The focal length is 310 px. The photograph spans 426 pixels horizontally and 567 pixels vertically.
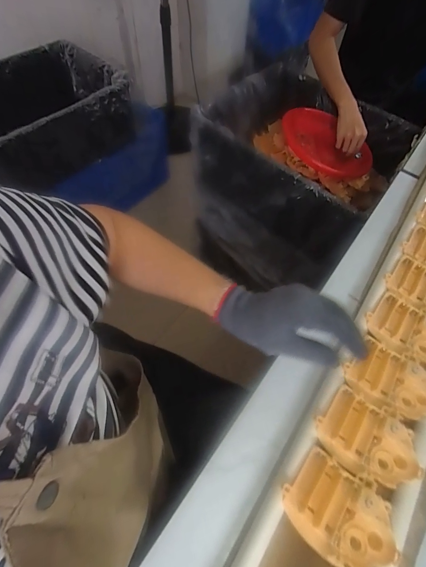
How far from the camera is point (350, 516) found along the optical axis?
303 millimetres

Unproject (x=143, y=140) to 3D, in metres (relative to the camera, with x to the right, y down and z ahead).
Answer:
(-0.266, -0.566, 1.167)

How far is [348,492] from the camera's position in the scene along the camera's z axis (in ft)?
1.029

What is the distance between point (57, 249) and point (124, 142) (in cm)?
106.6

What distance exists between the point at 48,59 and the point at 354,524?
1.538 m

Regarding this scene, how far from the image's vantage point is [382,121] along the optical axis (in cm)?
85.0

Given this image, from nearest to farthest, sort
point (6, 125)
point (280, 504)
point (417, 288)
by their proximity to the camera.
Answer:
point (280, 504) < point (417, 288) < point (6, 125)

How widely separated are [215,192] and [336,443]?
0.738 metres

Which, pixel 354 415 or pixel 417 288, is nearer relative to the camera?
pixel 354 415

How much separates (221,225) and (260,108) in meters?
0.437

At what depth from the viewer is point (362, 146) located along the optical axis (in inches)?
33.48

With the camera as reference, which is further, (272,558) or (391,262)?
(391,262)

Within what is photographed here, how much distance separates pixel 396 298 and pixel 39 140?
47.96 inches

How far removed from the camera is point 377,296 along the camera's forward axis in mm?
413

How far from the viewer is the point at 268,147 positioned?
37.63 inches

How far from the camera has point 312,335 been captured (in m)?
0.299

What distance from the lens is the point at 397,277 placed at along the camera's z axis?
1.391 ft

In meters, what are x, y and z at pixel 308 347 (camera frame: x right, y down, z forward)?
(0.095, 0.060, 0.303)

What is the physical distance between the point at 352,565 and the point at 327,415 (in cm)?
11.7

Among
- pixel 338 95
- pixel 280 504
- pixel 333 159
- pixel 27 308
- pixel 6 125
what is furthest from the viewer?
pixel 6 125

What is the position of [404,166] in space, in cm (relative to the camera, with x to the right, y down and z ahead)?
(38.9, -23.9, 58.6)

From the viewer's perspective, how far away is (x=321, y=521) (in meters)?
0.303
